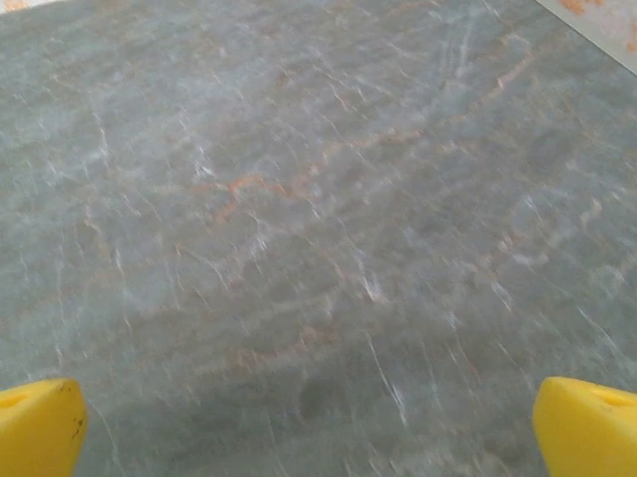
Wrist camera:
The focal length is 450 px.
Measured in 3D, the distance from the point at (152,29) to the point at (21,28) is 11.1 cm.
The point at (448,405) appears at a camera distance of 14.1 cm.
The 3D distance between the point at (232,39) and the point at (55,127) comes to 12.1 cm.
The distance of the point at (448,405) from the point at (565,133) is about 14.2 cm.
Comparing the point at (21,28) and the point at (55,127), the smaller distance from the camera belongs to the point at (55,127).
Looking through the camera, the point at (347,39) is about 27.5 cm away.
